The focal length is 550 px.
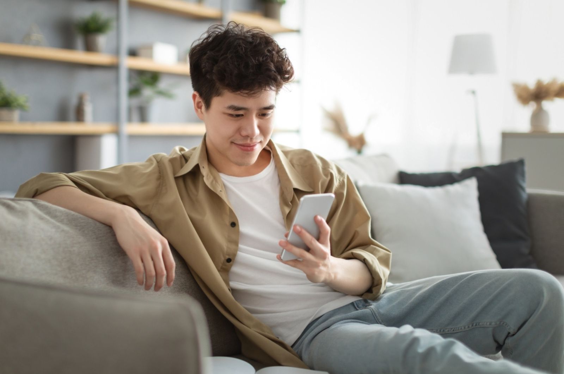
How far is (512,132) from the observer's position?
3586mm

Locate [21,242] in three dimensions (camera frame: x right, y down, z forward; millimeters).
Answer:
(-521, 111, 1104)

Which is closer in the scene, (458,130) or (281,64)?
(281,64)

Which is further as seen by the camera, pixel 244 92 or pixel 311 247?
pixel 244 92

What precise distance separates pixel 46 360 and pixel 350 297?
0.82 meters

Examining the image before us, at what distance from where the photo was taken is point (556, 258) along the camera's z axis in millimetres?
2246

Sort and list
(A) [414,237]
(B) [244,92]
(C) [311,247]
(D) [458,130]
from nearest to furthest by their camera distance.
(C) [311,247] → (B) [244,92] → (A) [414,237] → (D) [458,130]

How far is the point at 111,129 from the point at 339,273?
2.83m

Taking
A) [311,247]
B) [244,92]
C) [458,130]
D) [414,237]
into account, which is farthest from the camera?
[458,130]

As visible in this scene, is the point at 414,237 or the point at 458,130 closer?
the point at 414,237

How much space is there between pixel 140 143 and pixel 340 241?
3.22 m

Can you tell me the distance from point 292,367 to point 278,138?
174 inches

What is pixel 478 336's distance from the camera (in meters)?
1.36

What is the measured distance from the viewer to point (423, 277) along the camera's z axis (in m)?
2.03

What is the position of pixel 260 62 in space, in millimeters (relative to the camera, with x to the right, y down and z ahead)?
(-58, -332, 1475)

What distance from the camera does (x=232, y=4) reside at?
5.13 m

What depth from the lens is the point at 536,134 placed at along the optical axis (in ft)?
11.5

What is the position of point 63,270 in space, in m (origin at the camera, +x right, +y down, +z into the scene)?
(-0.46, 0.17, 1.15)

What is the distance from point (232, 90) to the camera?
4.77 feet

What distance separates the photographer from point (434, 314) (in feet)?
4.60

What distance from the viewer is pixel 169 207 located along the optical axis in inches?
56.2

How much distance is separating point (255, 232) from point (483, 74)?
312 centimetres

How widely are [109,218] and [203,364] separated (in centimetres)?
63
